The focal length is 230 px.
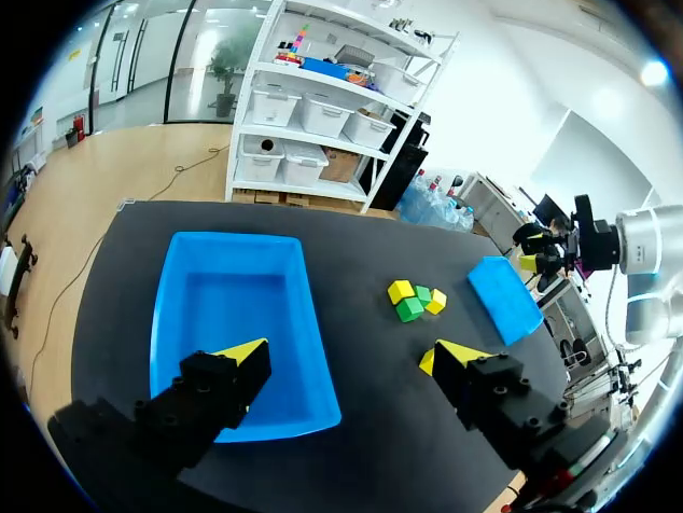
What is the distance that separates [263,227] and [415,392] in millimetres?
366

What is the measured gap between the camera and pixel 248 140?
123.5cm

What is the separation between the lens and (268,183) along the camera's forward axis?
144.8 centimetres

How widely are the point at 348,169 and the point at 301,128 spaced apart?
1.843 ft

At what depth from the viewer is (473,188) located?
2.400m

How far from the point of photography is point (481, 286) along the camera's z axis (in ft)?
1.585

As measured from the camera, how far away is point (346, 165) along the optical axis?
1676 millimetres

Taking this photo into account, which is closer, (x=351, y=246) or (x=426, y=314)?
(x=426, y=314)

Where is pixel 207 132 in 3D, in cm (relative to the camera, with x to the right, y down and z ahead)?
(-152.4, -140.1, 194.7)

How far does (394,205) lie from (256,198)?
1249 mm

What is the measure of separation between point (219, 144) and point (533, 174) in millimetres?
4142

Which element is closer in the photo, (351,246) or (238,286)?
(238,286)

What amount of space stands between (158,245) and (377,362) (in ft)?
1.249

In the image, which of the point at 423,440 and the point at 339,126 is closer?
the point at 423,440

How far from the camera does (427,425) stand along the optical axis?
241 mm

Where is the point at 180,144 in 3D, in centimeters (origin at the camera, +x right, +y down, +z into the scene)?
(-161.8, -111.3, 163.7)

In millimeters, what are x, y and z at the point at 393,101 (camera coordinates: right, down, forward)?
(323, -996, 1184)

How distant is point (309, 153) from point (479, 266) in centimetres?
132.9

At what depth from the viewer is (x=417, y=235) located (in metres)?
0.569

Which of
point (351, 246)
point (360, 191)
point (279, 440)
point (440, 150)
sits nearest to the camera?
point (279, 440)

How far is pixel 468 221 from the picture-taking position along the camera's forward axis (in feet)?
5.744

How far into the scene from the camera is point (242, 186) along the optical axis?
1398mm

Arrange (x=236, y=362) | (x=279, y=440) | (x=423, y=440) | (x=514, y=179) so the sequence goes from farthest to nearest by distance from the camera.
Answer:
(x=514, y=179), (x=423, y=440), (x=279, y=440), (x=236, y=362)
